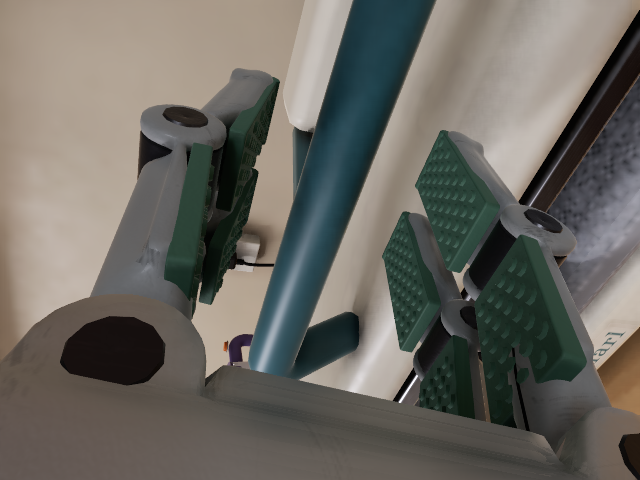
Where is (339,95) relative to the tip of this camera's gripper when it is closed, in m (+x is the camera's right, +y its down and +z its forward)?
(0.001, -0.031, -0.002)

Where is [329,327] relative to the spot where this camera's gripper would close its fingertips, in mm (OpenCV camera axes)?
(0, 57, 100)

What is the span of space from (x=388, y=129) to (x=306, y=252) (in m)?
0.131

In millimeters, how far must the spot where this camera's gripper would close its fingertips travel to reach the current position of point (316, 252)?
32

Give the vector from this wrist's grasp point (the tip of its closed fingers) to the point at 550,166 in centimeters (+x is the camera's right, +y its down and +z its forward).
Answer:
(8.7, -1.8, 4.4)

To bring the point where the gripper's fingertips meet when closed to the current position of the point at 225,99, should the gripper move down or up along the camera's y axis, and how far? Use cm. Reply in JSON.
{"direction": "up", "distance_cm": 2.1}

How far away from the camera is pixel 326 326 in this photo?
229mm

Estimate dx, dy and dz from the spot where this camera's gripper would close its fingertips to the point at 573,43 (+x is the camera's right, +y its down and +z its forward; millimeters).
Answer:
(77, -52, 12)

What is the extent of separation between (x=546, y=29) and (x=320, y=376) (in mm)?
232

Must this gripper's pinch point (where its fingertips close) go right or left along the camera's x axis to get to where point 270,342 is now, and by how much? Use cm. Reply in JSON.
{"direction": "left", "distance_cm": 2.6}

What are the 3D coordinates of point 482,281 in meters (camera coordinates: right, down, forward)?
(0.036, 0.009, 0.097)

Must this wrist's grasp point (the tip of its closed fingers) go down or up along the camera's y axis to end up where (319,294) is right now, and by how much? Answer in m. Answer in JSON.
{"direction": "down", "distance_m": 0.033}

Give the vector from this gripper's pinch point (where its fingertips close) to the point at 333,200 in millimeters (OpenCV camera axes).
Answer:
(0, -2, 15)

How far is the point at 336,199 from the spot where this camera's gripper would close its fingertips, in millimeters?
15

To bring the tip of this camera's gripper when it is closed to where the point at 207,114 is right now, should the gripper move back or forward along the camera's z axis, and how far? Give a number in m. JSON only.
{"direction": "back", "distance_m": 0.041}

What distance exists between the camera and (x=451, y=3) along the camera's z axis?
8.02 inches

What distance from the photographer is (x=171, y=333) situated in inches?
1.64

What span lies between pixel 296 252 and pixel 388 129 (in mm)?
132

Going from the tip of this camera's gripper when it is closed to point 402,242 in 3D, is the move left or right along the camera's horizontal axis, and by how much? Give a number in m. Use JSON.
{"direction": "right", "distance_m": 0.022}

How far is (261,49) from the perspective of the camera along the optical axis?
645mm
